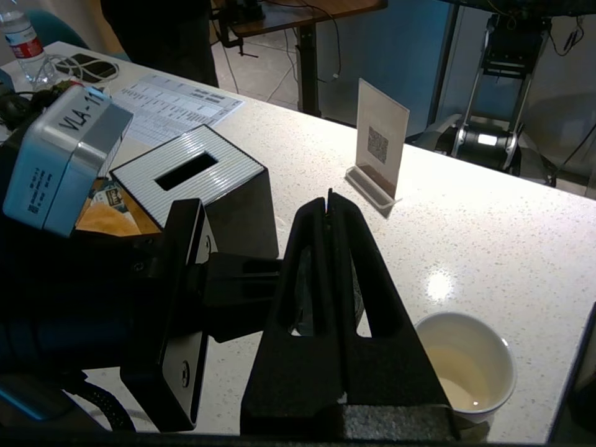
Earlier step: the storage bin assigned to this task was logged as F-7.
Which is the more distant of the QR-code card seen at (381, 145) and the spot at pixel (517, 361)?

the QR-code card seen at (381, 145)

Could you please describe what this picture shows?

A black gripper reaches over a speckled white counter that holds a cup of pale liquid, a small upright sign, a box with a slot in its top, some papers and a bottle.

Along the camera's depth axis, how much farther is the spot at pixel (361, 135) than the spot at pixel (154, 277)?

430 mm

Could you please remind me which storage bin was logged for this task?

The storage bin logged for this task was F-7.

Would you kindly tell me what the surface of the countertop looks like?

It is white with small speckles all over it.

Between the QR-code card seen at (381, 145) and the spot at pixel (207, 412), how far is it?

409 mm

